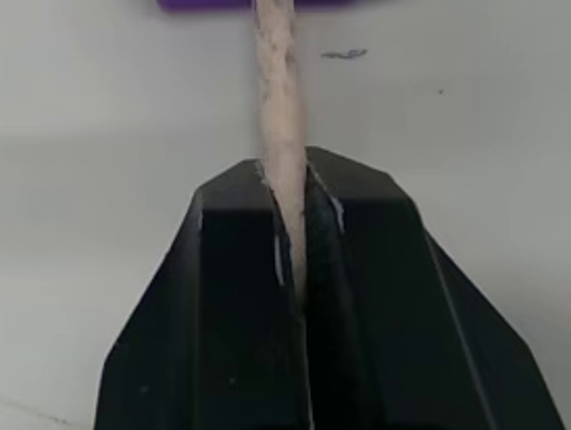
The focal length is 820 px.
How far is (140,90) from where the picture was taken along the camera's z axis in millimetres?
103

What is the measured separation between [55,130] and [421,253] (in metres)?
0.049

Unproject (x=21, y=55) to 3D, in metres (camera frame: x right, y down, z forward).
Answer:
(-0.034, -0.021, 0.102)

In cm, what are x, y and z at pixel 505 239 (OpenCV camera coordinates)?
(2.6, 0.3, 9.9)

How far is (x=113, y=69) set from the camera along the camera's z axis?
0.338 ft

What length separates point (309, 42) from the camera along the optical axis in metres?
0.105

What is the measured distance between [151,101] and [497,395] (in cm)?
5.6

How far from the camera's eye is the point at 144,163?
0.100 m

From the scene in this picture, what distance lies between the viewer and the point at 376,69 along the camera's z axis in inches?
4.10

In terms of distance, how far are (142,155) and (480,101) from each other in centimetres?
4.3

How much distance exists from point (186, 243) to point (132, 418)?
2.1 centimetres

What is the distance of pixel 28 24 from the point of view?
0.103 metres

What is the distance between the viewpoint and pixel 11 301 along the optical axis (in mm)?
95

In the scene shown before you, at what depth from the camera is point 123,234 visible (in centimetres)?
9.8

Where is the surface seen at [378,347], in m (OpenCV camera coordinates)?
(0.007, 0.011, 0.070)

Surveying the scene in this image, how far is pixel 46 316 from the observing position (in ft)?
0.312

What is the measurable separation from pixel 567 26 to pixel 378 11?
0.082ft
